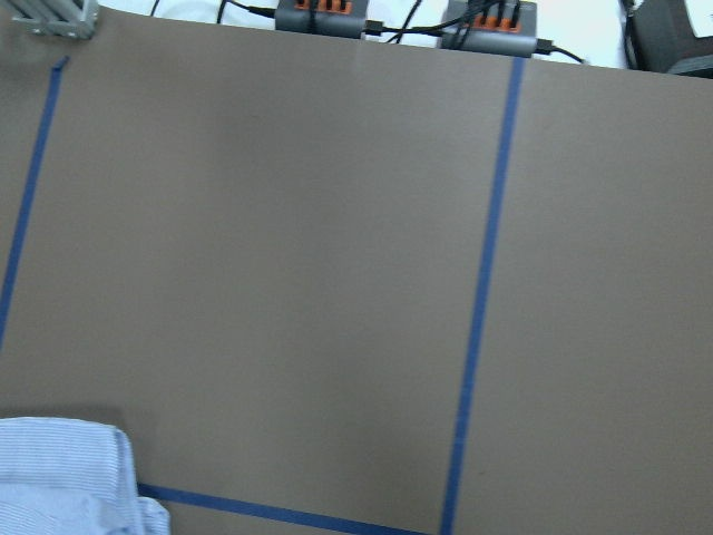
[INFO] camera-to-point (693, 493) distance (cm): 38.9
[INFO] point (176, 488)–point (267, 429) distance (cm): 8.5
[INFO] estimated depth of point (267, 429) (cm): 40.5
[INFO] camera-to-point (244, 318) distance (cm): 41.8
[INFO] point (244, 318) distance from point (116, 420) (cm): 13.0
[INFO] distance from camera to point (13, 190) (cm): 43.8
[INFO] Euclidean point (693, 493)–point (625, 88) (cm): 32.5
